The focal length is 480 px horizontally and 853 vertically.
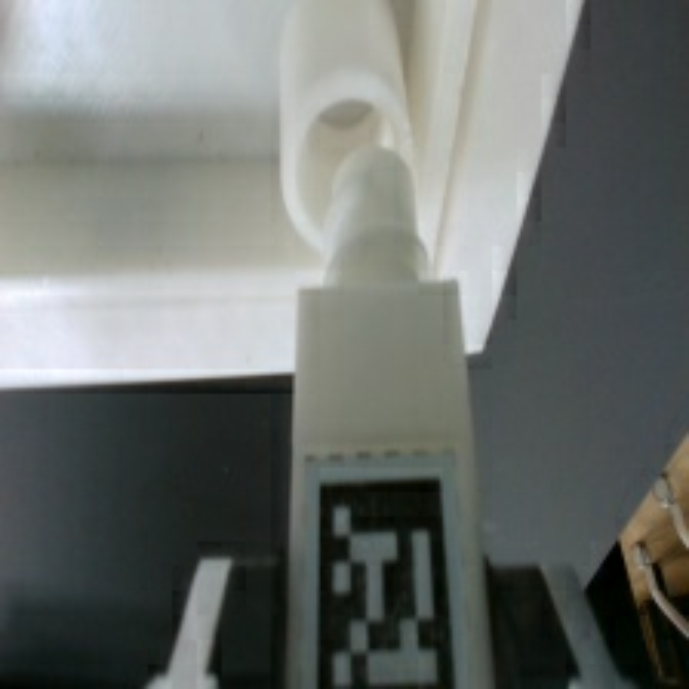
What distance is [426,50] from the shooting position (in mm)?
120

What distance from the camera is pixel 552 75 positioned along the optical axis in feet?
0.369

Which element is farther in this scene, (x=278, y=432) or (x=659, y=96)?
(x=278, y=432)

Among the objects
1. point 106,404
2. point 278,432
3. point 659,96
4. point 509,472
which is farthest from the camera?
point 509,472

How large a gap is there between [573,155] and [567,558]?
0.208 metres

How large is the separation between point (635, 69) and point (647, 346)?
95 millimetres

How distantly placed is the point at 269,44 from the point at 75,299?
0.066 m

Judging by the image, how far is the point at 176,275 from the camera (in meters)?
0.133

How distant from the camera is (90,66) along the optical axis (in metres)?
0.132

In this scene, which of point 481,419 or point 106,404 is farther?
point 481,419

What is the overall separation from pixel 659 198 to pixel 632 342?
51 mm

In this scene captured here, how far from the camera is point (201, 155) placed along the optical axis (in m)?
0.147

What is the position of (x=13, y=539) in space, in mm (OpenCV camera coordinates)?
(-171, 58, 247)

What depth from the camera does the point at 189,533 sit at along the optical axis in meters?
0.261

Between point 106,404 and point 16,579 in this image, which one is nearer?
point 106,404

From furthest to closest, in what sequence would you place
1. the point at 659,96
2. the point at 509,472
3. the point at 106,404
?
1. the point at 509,472
2. the point at 106,404
3. the point at 659,96

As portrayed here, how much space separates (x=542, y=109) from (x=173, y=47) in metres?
0.096

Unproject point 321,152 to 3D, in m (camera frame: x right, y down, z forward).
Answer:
(-0.008, -0.030, 0.136)

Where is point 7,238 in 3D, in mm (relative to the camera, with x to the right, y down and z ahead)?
(-93, -15, 133)

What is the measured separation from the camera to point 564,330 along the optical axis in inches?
8.23

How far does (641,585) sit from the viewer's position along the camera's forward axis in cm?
218.8

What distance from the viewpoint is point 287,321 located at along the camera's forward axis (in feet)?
0.473

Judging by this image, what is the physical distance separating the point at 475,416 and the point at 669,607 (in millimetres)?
2371
